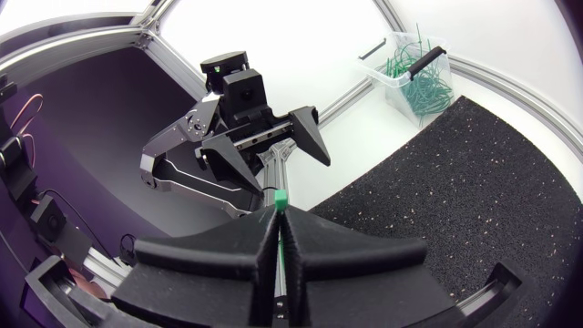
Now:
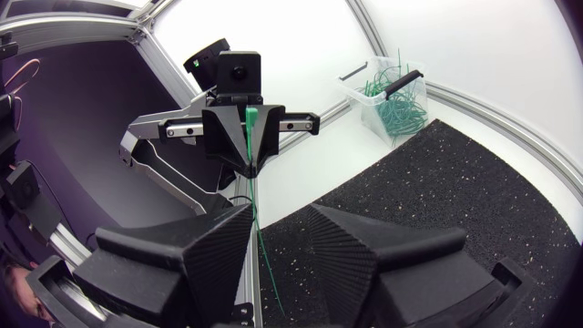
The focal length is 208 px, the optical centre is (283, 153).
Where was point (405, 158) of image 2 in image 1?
[434, 139]
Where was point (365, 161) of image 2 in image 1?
[394, 143]
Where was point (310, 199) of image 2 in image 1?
[340, 186]
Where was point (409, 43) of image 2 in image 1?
[426, 16]
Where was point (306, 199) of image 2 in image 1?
[336, 185]
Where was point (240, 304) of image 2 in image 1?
[277, 298]
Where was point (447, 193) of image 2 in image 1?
[477, 177]
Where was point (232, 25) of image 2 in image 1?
[241, 14]
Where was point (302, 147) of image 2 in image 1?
[330, 129]
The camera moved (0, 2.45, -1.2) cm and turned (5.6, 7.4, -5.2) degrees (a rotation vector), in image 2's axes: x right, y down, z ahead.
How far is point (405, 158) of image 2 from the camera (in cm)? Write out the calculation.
Same point in image 1: (434, 139)
Lens distortion: too large to triangulate
Depth by eye: about 43.2 cm
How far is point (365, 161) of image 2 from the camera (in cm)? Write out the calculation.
Same point in image 1: (394, 143)
Lens distortion: too large to triangulate
Depth by eye: about 52.5 cm
